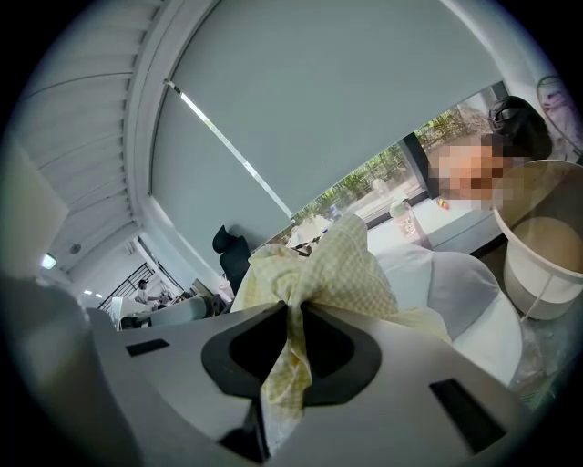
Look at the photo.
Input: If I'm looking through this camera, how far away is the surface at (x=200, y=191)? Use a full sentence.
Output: Relative to the camera, the surface at (x=200, y=191) sits at a depth of 114 cm.
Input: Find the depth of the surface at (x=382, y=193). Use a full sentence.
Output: The range from the camera to the surface at (x=382, y=193) is 102 cm.
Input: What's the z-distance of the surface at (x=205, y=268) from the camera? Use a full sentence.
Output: Along the camera's viewing axis, the surface at (x=205, y=268) is 193 cm out.
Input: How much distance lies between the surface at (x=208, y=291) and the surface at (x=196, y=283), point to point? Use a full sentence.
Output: The distance separating the surface at (x=208, y=291) and the surface at (x=196, y=283) is roughly 30 cm.
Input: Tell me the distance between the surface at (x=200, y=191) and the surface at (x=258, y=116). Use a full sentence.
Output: The surface at (x=200, y=191) and the surface at (x=258, y=116) sit about 89 cm from each other.
